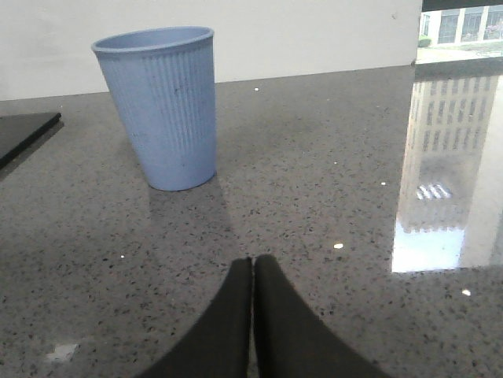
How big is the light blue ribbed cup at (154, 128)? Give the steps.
True size ≈ 12.2 cm
Opposite edges: (152, 30), (156, 187)
Size in pixels = √((156 − 152)² + (187 − 30)²) = 157 px
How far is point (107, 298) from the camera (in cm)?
20.2
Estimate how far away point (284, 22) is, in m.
0.52
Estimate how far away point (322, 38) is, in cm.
53.2
